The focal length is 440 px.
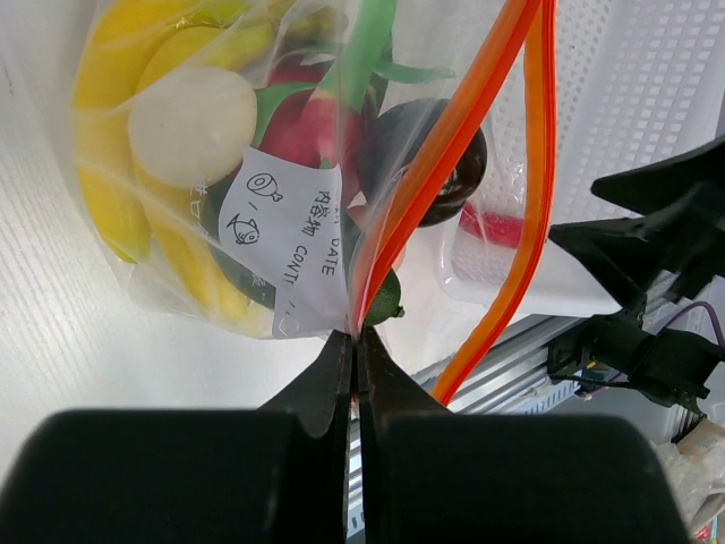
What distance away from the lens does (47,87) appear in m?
0.239

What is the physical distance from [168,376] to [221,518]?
0.331 m

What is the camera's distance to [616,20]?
420 mm

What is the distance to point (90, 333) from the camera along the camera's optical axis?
0.948 feet

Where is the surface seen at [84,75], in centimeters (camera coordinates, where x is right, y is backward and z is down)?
(-14.7, -22.8, -10.5)

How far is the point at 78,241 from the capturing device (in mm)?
269

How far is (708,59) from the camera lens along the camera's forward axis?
37.2 cm

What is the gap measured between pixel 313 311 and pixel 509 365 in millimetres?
442

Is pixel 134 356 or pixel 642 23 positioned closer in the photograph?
pixel 134 356

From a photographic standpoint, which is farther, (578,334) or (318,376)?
(578,334)

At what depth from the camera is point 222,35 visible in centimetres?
23.3

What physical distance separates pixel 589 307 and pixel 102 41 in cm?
39.4

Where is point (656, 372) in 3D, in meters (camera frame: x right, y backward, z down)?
(0.340, -0.509, 0.112)

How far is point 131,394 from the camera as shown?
31.6cm

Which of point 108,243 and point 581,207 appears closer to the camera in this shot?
point 108,243

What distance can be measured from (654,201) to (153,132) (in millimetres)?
340

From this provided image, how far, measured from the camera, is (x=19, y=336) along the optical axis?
26.9 cm

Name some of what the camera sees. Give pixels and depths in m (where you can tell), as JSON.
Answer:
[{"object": "green avocado", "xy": [385, 300]}, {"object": "yellow banana", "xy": [113, 147], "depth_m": 0.236}, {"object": "orange-red zipper", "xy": [453, 147]}, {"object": "pink-red dragon fruit", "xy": [299, 125]}]
